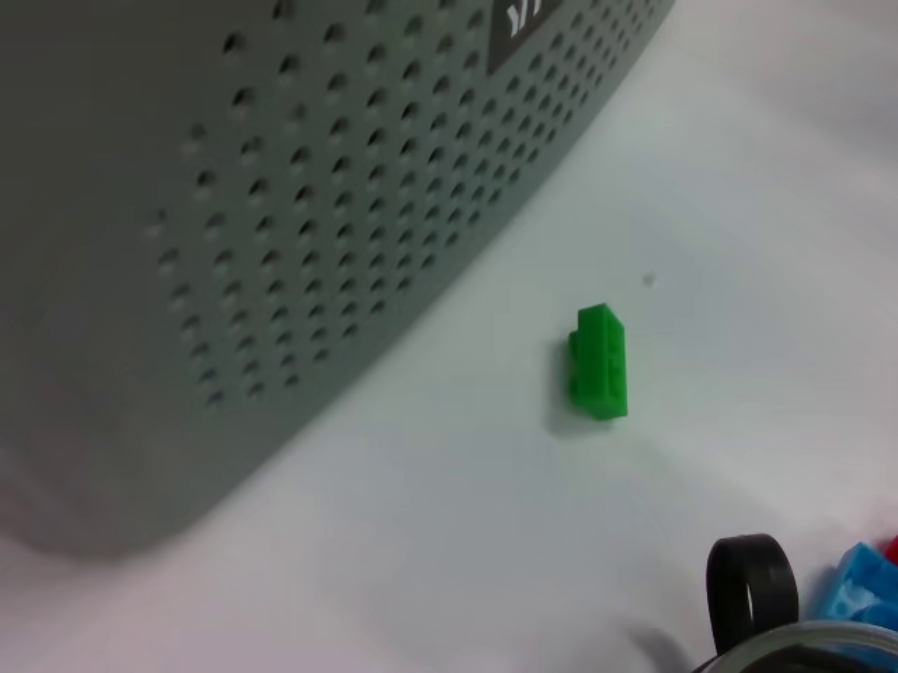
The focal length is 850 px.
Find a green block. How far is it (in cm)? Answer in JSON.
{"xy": [597, 342], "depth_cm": 25.6}
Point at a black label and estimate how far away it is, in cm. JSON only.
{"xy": [515, 20], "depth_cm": 19.3}
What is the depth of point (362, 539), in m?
0.233
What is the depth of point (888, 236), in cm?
30.3
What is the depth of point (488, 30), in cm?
18.5
